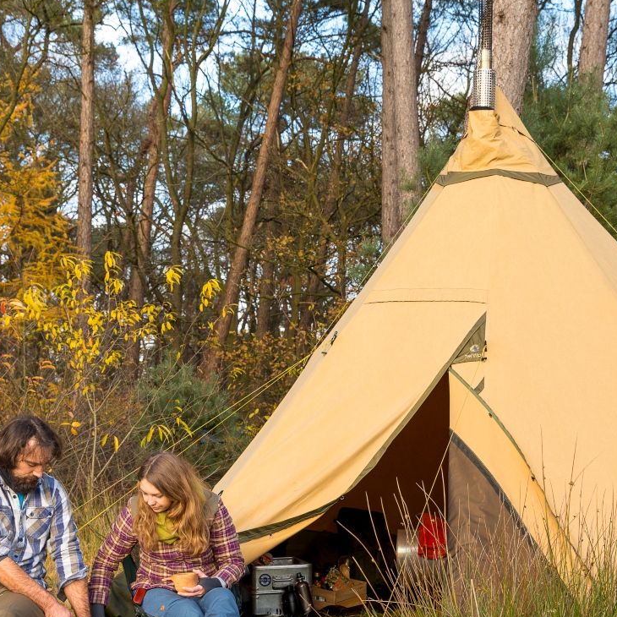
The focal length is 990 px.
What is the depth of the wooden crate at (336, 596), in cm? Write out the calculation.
Opposite edges: (312, 594), (366, 590)
Physical size ≈ 26.6 cm
Size in pixels = √((366 − 312)² + (594 − 590)²) = 54 px
Depth = focal length × physical size ÷ size in pixels = 990 × 26.6 ÷ 54 = 487.7 cm
